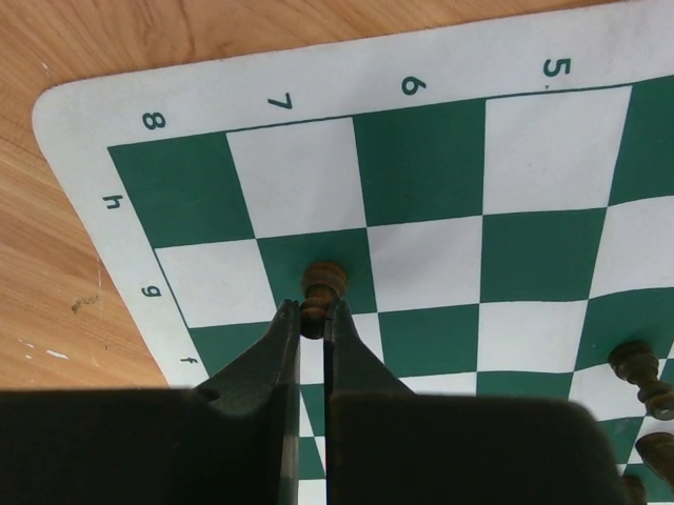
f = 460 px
Distance from the fingertips to the small dark brown pawn seen at (633, 362): 12.1 cm.
The fingertips would come level with the green-and-white checked board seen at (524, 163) after a forward move of 2.5 cm.
Measured against the claw, the green-and-white checked board lies right.
